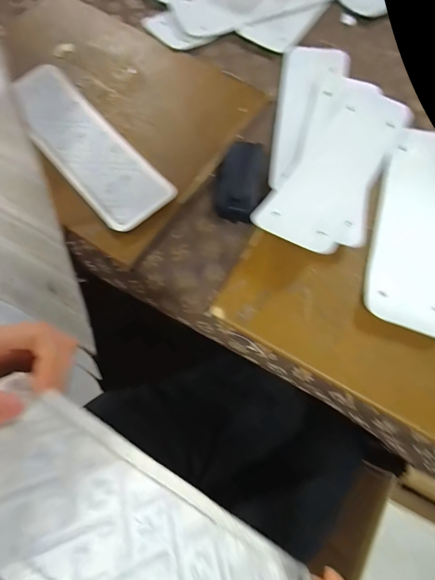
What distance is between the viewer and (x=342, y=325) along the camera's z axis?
317mm

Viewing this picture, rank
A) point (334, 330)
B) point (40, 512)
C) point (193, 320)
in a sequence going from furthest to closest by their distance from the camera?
point (193, 320) → point (334, 330) → point (40, 512)

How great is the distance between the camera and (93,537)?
0.639 feet

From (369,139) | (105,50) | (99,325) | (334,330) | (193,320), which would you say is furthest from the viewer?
(99,325)

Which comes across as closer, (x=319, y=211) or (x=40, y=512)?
(x=40, y=512)

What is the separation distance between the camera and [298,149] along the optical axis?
1.252 ft

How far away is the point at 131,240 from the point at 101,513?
0.830ft

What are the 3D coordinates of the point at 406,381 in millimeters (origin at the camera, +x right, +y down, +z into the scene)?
(185, 90, 303)

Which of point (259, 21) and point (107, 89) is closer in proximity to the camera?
point (107, 89)

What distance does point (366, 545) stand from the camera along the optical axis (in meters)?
0.45

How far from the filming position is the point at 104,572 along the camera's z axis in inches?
7.44

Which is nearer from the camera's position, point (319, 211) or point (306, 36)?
point (319, 211)

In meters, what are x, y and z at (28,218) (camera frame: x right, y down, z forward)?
(-0.240, -0.091, 0.392)

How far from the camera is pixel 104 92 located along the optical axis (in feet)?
1.39

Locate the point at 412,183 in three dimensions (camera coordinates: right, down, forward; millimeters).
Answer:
(240, -132, 381)

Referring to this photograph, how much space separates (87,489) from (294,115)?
456mm

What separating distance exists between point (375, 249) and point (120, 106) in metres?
0.38

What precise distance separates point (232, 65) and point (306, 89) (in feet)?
0.39

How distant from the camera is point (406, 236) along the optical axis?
0.36 metres

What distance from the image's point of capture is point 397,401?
297mm

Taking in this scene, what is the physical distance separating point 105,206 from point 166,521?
308mm

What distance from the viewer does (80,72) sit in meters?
0.45

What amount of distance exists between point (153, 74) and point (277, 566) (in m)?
0.57
